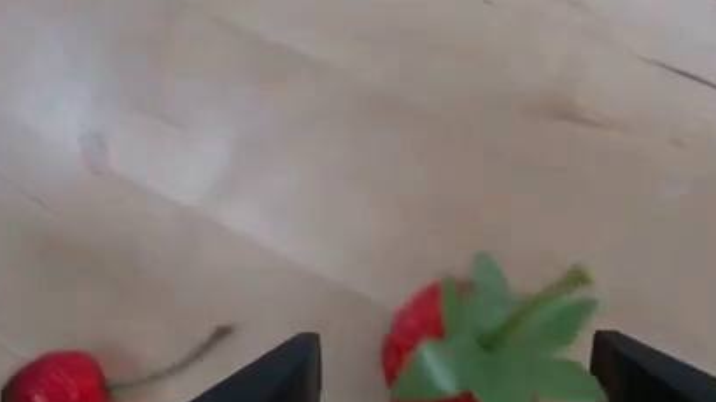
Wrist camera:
If a point cloud filter discards everything beyond a cutoff distance, which of the stem near x=198, y=353 or the green leaf cap near x=450, y=362 could survive while the other is cut? the green leaf cap
If a push sent the green leaf cap near x=450, y=362 sliding toward the stem near x=198, y=353, which direction would it head from the camera's viewpoint, left or right? left
In a horizontally mirrored copy of this shot, the stem near x=198, y=353 sits on which side of the green leaf cap near x=450, y=362, right or left? right
